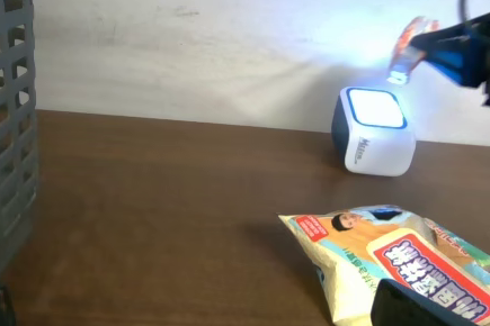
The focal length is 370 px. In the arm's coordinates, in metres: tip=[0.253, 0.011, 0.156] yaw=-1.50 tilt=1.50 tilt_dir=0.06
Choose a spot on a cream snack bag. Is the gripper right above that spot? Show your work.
Cream snack bag: pixel (368, 244)
Going straight down, the gripper lands: below the image
Error right in the image ≈ 0.158 m
Error up in the image ≈ 0.171 m
Image right, in the arm's axes = (cos(yaw), sin(yaw)) = (cos(-1.50), sin(-1.50)) = (0.071, -0.997)
Image up, in the arm's axes = (-sin(yaw), cos(yaw)) = (0.997, 0.071)
Move = error right * image right + error up * image up = 0.158 * (0.071, -0.997) + 0.171 * (0.997, 0.071) = (0.182, -0.145) m
New position = tip + move = (0.253, 0.011) + (0.182, -0.145) = (0.435, -0.134) m
Length of the move = sqrt(0.182^2 + (-0.145)^2) = 0.233 m
Lined up (within 0.02 m)? 0.233 >= 0.02, so no
